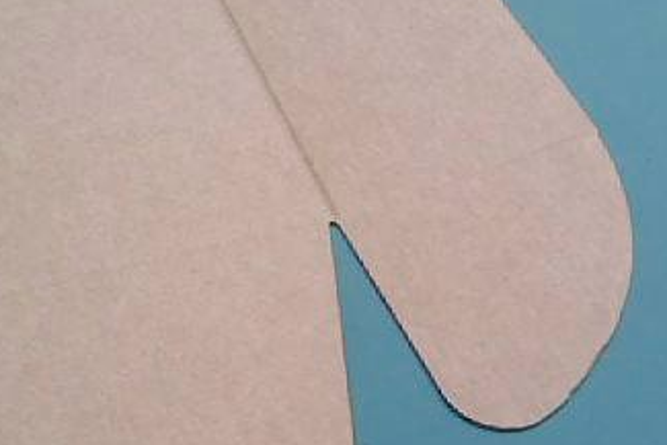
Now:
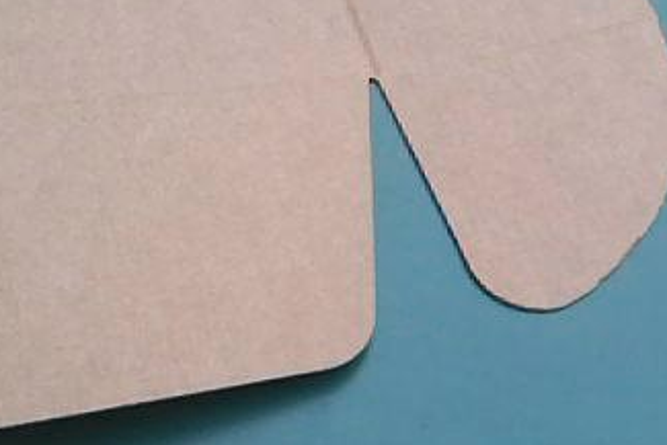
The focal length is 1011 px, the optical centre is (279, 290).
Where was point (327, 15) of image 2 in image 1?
[283, 169]
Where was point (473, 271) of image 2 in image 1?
[447, 398]
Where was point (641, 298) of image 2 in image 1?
[614, 404]
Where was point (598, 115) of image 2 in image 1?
[550, 230]
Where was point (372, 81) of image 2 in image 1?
[332, 224]
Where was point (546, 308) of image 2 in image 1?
[522, 426]
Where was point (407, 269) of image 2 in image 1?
[382, 404]
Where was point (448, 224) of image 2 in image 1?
[417, 354]
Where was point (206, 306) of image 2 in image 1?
out of view
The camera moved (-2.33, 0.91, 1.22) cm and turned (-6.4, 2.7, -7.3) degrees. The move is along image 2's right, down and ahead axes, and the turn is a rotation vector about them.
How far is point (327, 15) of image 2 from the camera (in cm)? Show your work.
Match in image 1: (283, 169)
Lens distortion: small
With the camera's turn undone = (283, 169) rotated by (6.4, -2.7, 7.3) degrees = (258, 51)
Parallax in x = 258 - 327 = -69 px
Pixels from centre = 258 - 279 = -21 px
Depth = (focal length * move right - pixels from centre * move ahead) / parallax = (1011 * (-2.33) - (-21) * 1.22) / (-69) = (-2355.63 - (-25.62)) / (-69) = -2330.01 / (-69) = 33.8 cm
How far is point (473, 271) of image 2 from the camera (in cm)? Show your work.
Match in image 1: (447, 398)
Lens distortion: small
With the camera's turn undone = (447, 398) rotated by (6.4, -2.7, 7.3) degrees = (390, 302)
Parallax in x = 390 - 473 = -83 px
Pixels from centre = 390 - 279 = 111 px
Depth = (focal length * move right - pixels from centre * move ahead) / parallax = (1011 * (-2.33) - 111 * 1.22) / (-83) = (-2355.63 - 135.42) / (-83) = -2491.05 / (-83) = 30.0 cm
